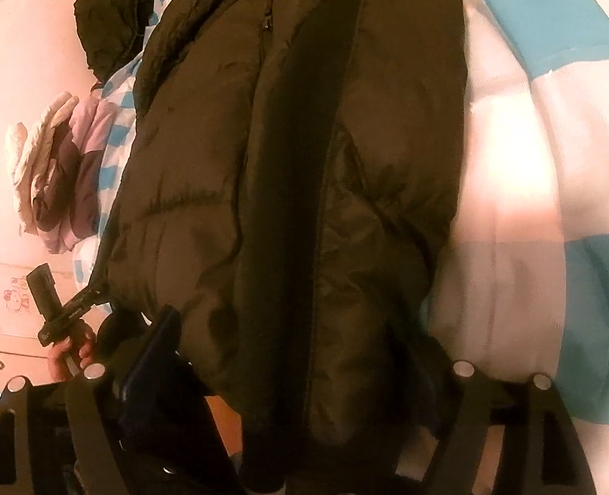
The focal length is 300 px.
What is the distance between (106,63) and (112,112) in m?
0.332

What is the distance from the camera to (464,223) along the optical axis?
0.094 meters

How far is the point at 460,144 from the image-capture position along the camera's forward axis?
3.59 inches

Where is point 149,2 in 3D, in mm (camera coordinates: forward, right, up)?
(587, -445, 730)

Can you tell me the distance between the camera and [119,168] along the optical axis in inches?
20.53

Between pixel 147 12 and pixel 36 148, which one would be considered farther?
pixel 147 12

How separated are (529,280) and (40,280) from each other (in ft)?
1.562

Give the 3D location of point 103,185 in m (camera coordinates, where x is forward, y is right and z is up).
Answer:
(0.528, -0.422, 0.128)

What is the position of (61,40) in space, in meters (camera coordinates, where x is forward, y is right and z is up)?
(0.602, -0.832, 0.720)

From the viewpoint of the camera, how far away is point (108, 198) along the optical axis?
1.709 ft

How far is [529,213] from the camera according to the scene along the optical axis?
2.99 inches

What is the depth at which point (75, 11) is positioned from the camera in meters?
0.543

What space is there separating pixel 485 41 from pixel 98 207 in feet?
2.265

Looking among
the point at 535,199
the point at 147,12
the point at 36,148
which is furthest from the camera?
the point at 147,12

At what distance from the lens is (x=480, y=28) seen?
8.4 centimetres

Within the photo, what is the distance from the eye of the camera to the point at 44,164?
47.3cm

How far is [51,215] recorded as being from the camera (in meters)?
0.476

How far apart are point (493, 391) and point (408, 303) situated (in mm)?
42

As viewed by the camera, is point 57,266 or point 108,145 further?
point 57,266

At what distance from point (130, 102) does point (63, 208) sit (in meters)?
0.297

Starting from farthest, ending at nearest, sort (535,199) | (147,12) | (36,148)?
(147,12) > (36,148) > (535,199)

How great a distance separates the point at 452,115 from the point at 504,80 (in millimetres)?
27

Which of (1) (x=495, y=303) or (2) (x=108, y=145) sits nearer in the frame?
(1) (x=495, y=303)
